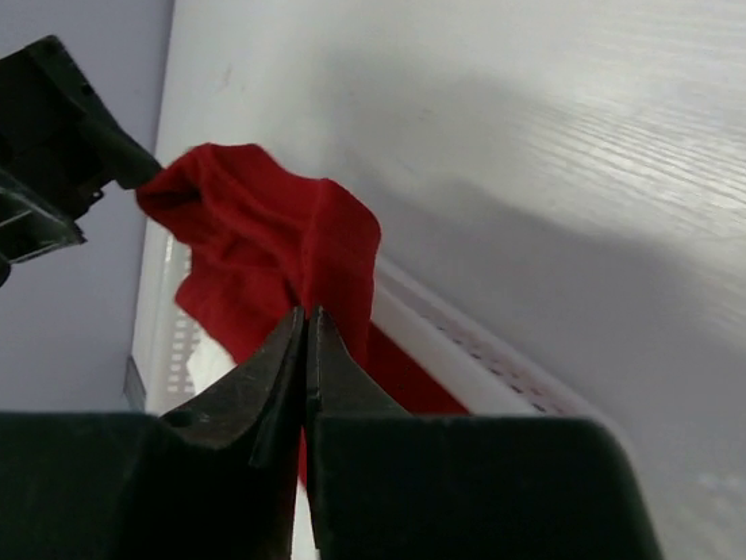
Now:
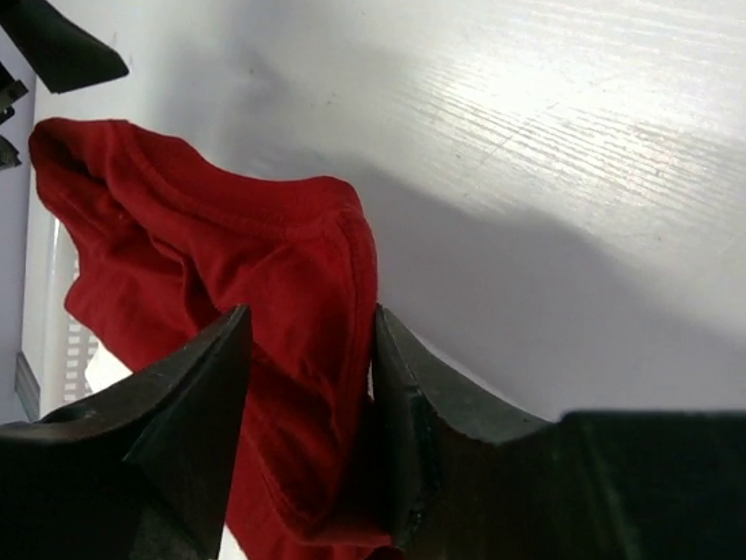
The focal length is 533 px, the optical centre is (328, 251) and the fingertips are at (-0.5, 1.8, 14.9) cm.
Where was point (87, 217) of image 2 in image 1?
[197, 228]
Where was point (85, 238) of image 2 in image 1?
[196, 244]
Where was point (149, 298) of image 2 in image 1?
[250, 292]
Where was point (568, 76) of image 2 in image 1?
[657, 81]
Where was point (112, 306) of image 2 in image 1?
[214, 298]
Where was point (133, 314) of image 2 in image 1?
[233, 306]
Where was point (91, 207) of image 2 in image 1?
[202, 220]
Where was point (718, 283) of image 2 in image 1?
out of view
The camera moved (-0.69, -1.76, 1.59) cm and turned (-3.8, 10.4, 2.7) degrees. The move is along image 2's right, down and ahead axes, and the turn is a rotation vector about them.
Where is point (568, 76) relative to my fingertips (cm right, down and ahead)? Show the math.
In image 1: (657, 81)
Lens distortion: small
With the camera's turn undone = (657, 81) rotated by (3.8, -10.4, -2.7) degrees = (533, 46)
Parallax in x = 533 - 568 = -35 px
Pixels from centre = 533 - 328 = 205 px
Depth = (focal length * move right - pixels from centre * move ahead) / parallax = (533 * (-0.69) - 205 * 1.59) / (-35) = (-367.77 - 325.95) / (-35) = -693.72 / (-35) = 19.8 cm
Right of the camera = (x - centre x) * depth / focal length = (568 - 328) * 19.8 / 533 = 8.9 cm
Down from the camera = (y - centre y) * depth / focal length = (76 - 251) * 19.8 / 533 = -6.5 cm
From the fingertips = (right, down, depth) - fingertips = (8.9, -6.5, 19.8) - (-0.5, 1.8, 14.9) = (9.4, -8.3, 4.9) cm
Is that point where the fingertips would close? no
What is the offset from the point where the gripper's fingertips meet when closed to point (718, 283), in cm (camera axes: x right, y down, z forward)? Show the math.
In image 1: out of view, so can't triangulate
Depth: about 17.5 cm
Right of the camera: about 13.0 cm
Down from the camera: about 1.1 cm
From the fingertips = (right, down, depth) - fingertips = (13.0, 1.1, 17.5) - (-0.5, 1.8, 14.9) = (13.5, -0.7, 2.6) cm
Is that point where the fingertips would close? no
